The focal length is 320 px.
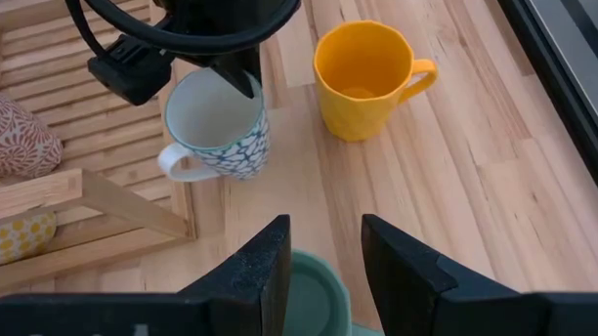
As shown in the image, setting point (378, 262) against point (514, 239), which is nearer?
point (378, 262)

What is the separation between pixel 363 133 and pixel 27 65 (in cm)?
46.7

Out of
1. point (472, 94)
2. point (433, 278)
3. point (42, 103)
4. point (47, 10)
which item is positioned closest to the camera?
point (433, 278)

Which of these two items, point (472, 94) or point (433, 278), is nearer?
point (433, 278)

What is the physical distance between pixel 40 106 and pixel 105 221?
0.639 ft

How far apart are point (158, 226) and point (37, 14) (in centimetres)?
41.9

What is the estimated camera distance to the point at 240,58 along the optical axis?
25.8cm

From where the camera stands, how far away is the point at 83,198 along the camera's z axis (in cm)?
17.7

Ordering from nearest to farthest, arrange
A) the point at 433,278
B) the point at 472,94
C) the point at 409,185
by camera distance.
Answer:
the point at 433,278 < the point at 409,185 < the point at 472,94

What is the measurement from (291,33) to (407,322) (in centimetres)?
41.4

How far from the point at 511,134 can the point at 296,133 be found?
24.0 centimetres

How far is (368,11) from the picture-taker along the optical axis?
428 millimetres

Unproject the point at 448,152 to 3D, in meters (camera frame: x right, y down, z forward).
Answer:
(0.165, -0.017, 0.348)

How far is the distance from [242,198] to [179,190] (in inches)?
2.66

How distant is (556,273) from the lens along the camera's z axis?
29.6 centimetres

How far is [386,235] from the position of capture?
0.086 metres

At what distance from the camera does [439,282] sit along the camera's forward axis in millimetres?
61

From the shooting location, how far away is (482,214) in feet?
1.052

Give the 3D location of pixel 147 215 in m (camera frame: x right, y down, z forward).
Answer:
(-0.122, 0.038, 0.252)

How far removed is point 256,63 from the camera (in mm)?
271

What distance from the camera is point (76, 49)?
43.9 cm

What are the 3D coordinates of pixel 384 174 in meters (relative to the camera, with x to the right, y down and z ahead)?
(0.093, 0.007, 0.344)

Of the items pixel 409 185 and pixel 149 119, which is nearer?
pixel 409 185
